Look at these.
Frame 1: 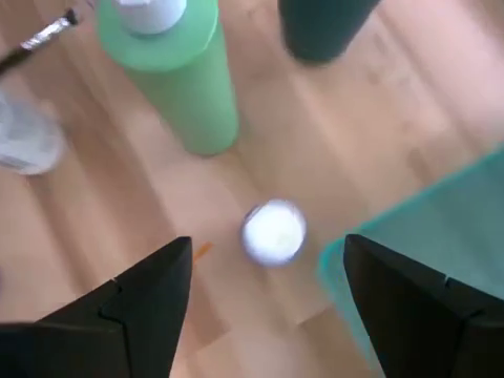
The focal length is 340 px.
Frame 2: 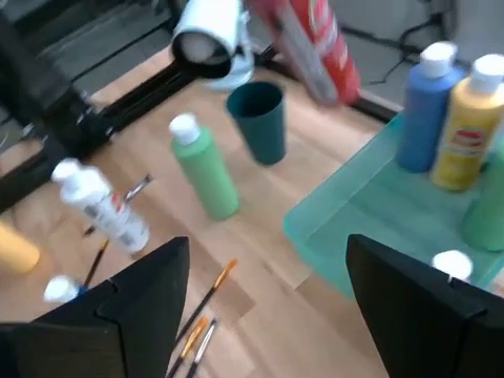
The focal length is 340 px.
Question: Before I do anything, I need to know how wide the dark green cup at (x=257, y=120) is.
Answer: roughly 7 cm

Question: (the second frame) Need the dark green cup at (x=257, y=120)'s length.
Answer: Around 12 cm, longest side.

